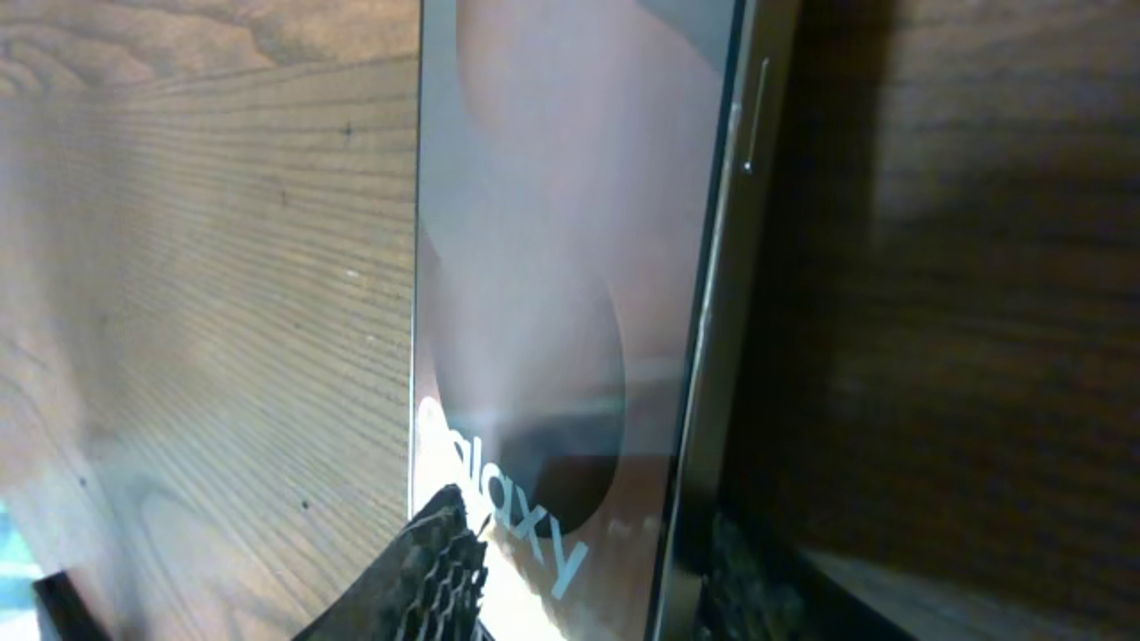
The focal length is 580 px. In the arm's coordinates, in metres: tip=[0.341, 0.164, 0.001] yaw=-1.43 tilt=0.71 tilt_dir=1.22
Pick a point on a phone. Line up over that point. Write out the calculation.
Phone: at (599, 100)
Going straight down, the gripper lands at: (563, 530)
Gap right in the picture ≈ 0.008 m
Gap up in the picture ≈ 0.066 m
Picture right, in the arm's axes = (cos(yaw), sin(yaw)) = (cos(-1.43), sin(-1.43)) = (0.140, -0.990)
Picture up, in the arm's axes = (-sin(yaw), cos(yaw)) = (0.990, 0.140)
Move = gap right × picture right + gap up × picture up = 0.008 × (0.140, -0.990) + 0.066 × (0.990, 0.140) = (0.066, 0.001) m
Target = tip + move = (0.341, 0.164) + (0.066, 0.001) = (0.407, 0.165) m
Length of the move = √(0.066² + 0.001²) = 0.066 m
Already lined up (within 0.02 m)? 0.066 ≥ 0.02, so no
